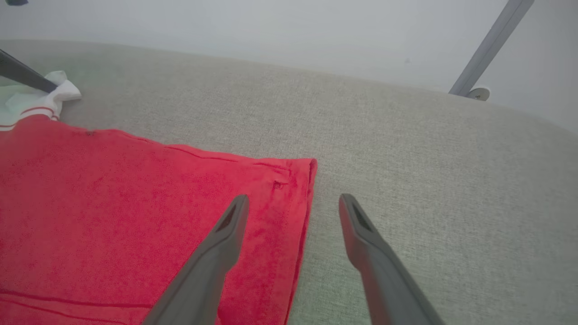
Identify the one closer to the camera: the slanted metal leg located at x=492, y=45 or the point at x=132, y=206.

point at x=132, y=206

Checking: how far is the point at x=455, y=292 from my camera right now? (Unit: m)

0.15

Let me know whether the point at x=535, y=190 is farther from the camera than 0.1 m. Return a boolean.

True

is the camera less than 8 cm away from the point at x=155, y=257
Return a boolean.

False

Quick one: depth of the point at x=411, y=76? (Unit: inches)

17

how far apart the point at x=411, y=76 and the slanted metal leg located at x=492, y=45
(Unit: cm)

15

